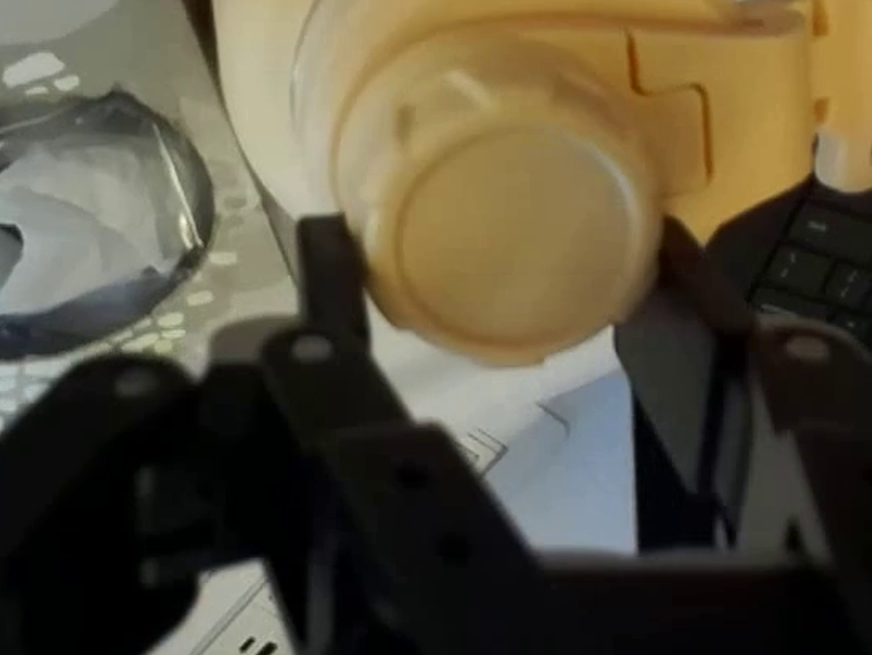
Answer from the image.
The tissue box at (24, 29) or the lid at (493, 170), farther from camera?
The tissue box
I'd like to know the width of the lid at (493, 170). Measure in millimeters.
37 mm
